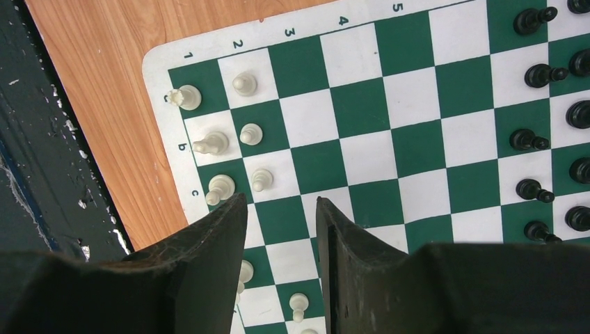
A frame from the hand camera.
Is the point at (469, 260) nearer to the camera than the point at (190, 136), or the other way round?
1. the point at (190, 136) 2. the point at (469, 260)
Answer:
2
What is the depth value of the point at (162, 296)?
1. 5.6cm 2. 3.6cm
Answer:
1
Tell me the distance from the camera to the point at (317, 67).
1. 21.0cm 2. 9.3cm 3. 6.2cm 4. 14.0cm
Answer:
1
How far from the camera would you say the point at (227, 232) is?
1. 2.5cm 2. 10.5cm 3. 1.2cm 4. 5.1cm
Answer:
2
